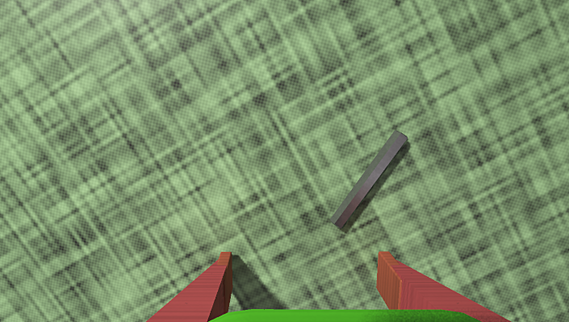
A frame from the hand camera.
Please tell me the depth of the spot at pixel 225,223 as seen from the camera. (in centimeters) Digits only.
14.8

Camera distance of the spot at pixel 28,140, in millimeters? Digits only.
140

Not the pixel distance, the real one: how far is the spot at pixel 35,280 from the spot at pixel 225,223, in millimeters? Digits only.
93

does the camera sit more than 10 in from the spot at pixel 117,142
no

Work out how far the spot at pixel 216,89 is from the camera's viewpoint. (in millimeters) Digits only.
140

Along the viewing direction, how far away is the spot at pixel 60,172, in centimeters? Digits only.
14.2

